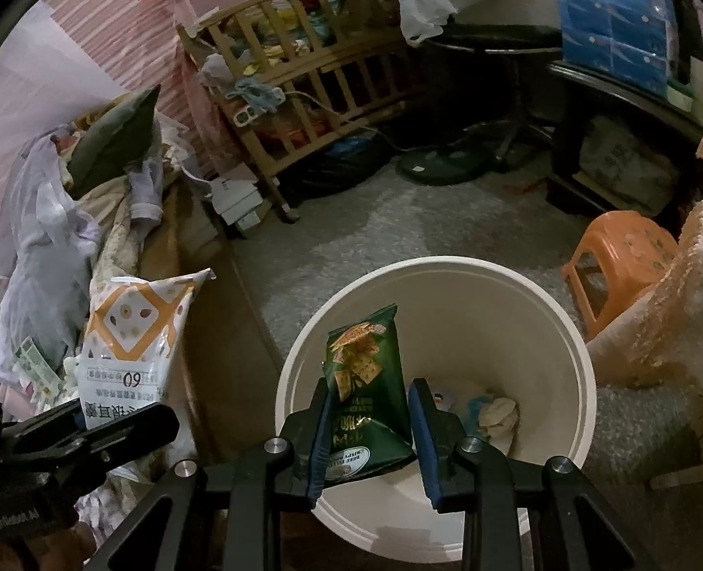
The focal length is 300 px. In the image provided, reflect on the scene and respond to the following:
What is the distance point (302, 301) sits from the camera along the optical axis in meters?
0.84

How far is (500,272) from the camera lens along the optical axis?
0.26 meters

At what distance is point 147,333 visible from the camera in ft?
0.44

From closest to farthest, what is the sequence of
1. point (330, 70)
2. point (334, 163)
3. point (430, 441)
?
point (430, 441) < point (330, 70) < point (334, 163)

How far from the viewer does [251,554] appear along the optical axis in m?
0.04

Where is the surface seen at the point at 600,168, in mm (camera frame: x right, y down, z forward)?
(614, -312, 524)

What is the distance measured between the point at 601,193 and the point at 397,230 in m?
0.60

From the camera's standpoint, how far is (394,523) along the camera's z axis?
7.57 inches

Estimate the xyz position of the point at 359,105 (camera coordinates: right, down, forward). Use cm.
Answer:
(2.1, -65.4, 95.5)

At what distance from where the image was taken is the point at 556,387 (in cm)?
21.9

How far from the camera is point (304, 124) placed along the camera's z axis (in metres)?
0.92

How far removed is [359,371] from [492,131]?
1209 mm

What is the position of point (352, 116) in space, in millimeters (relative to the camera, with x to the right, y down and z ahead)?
(-3, -609, 970)

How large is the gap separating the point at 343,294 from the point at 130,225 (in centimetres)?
37.5

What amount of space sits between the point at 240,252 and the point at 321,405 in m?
1.09

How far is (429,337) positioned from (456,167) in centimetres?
79.0

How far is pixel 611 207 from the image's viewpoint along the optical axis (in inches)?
20.91

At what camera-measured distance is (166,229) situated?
407 millimetres

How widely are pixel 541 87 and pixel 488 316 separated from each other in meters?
1.03

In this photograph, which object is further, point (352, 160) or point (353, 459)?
point (352, 160)

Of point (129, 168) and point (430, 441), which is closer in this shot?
point (430, 441)

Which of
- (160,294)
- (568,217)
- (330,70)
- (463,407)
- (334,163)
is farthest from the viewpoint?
(334,163)

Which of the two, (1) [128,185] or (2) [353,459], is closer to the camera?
(2) [353,459]
